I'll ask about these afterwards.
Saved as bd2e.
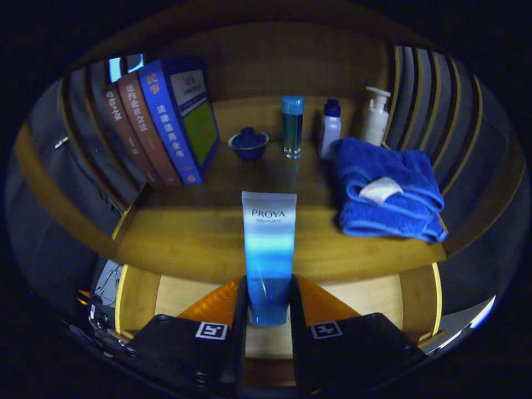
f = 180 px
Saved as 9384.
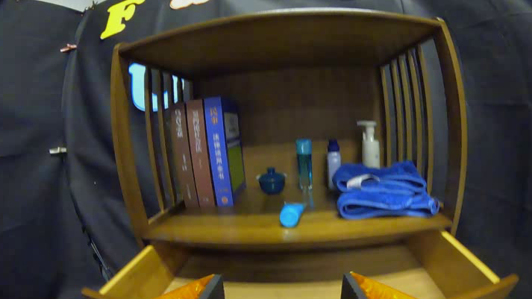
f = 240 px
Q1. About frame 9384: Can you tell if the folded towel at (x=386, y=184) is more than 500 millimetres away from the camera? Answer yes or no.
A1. No

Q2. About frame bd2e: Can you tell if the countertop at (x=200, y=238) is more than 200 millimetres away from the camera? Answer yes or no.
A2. Yes

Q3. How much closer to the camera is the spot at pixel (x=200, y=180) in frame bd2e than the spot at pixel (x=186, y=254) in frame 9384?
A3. 156 millimetres

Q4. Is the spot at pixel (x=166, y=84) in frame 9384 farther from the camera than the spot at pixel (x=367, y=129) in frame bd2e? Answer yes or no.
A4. Yes

